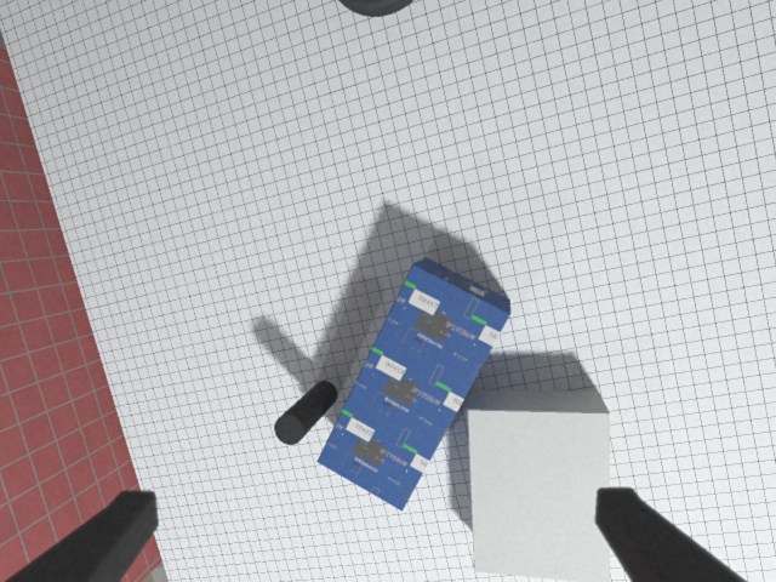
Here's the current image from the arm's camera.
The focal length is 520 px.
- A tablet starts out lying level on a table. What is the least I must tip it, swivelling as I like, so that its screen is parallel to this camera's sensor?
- Around 15 degrees.
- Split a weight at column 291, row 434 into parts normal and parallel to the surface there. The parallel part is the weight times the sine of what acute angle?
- Around 0 degrees.
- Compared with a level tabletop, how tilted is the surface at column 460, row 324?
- Around 0 degrees.
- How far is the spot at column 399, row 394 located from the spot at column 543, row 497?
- Around 5 in.
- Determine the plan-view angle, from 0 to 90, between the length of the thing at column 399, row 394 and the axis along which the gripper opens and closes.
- Around 64 degrees.
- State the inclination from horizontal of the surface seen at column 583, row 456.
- Around 0 degrees.
